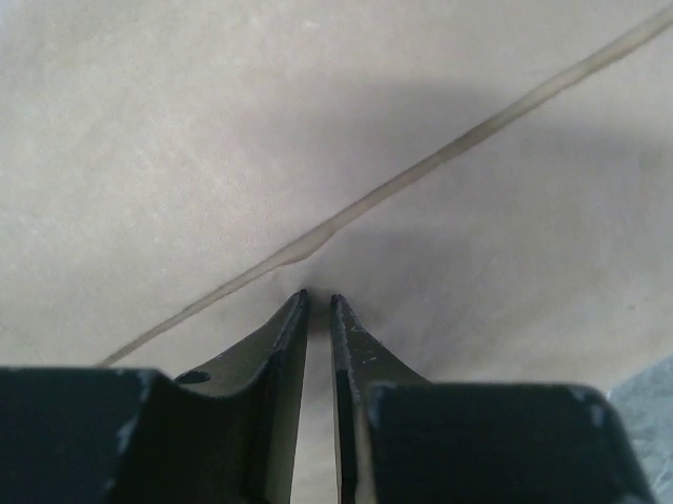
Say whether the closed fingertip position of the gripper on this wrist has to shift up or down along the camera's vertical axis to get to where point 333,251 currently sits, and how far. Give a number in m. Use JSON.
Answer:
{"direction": "up", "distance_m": 0.019}

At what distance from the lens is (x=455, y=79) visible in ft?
0.438

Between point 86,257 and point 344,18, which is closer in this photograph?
point 344,18

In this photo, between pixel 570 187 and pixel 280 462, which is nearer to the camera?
pixel 280 462

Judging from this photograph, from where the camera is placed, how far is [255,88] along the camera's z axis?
130 mm

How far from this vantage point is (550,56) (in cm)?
13.2

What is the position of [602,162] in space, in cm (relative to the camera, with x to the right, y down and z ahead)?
(9.5, -3.3, 14.5)

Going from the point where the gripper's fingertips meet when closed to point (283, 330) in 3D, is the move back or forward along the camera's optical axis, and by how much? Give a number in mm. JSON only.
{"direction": "back", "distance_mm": 43}

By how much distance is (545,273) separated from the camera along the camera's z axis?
6.29 inches

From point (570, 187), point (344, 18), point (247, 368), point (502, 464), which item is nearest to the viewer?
point (502, 464)

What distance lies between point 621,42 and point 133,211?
17.2cm

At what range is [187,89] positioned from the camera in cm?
12.9

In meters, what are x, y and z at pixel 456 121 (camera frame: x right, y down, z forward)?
(0.041, -0.045, 0.139)

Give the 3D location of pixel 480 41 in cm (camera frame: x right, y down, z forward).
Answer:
(4.6, -6.8, 12.9)

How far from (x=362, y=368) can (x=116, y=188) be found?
11.1 centimetres

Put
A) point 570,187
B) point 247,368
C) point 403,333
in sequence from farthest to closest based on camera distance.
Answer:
point 403,333 → point 570,187 → point 247,368

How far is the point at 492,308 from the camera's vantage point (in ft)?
0.543

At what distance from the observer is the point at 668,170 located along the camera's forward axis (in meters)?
0.146

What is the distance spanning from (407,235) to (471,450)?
0.417ft

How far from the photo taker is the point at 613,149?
144 mm

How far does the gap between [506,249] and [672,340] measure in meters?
0.086

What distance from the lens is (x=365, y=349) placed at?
0.094 m

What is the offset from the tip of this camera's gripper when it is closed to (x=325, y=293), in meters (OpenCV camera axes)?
(0.002, -0.003, 0.012)

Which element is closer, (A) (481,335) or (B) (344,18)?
(B) (344,18)

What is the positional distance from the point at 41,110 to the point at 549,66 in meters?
0.164

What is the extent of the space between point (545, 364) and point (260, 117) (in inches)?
6.01

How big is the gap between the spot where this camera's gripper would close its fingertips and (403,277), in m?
0.035
